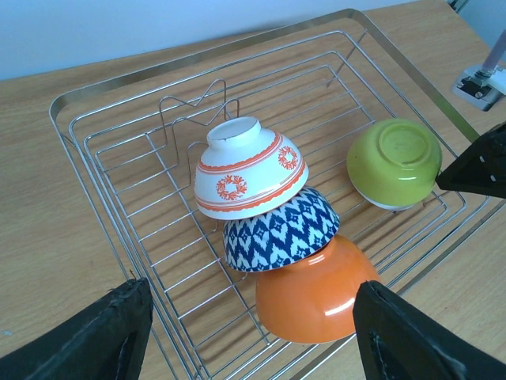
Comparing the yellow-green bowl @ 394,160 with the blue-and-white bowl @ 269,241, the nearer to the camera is the blue-and-white bowl.
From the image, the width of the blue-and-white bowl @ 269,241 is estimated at 4 centimetres.
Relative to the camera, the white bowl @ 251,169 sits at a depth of 25 centimetres.
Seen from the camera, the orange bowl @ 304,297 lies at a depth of 24 centimetres.
